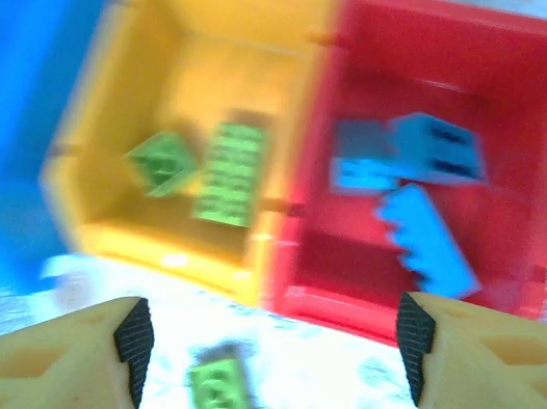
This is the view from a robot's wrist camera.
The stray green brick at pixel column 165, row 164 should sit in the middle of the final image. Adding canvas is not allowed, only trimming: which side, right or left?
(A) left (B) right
B
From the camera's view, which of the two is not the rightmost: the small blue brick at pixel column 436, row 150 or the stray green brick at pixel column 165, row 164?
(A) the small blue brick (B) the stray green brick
B
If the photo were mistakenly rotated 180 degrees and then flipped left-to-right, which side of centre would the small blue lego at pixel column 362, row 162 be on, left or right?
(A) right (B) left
A
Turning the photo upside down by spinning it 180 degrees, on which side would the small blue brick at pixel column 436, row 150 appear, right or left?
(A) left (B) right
A
